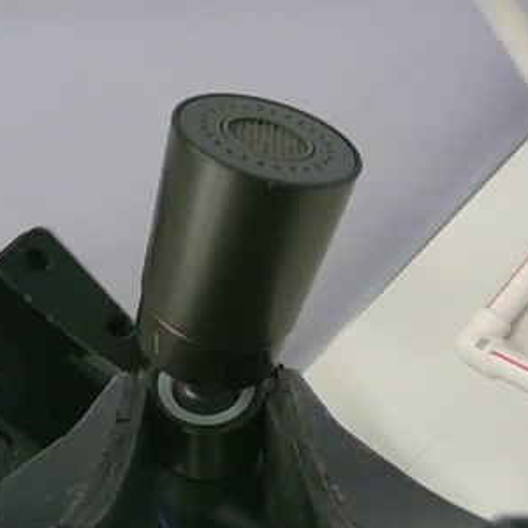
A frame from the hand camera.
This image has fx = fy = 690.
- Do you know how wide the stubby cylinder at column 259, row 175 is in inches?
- ~1.1 inches
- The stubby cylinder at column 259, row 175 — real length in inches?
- ~2.0 inches
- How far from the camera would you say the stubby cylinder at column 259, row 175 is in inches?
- ~3.9 inches
